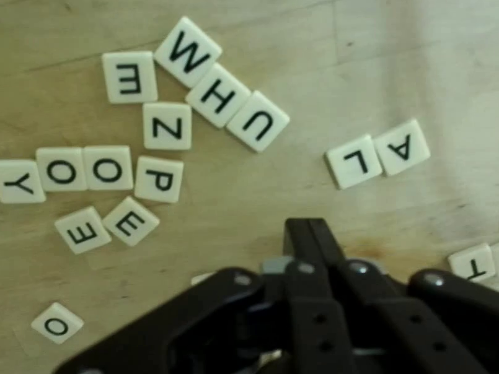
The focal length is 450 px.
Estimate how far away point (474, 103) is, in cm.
18.2
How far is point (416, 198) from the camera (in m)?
0.202
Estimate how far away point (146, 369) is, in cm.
8.9
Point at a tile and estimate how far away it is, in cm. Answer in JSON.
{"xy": [188, 51], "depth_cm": 16.5}
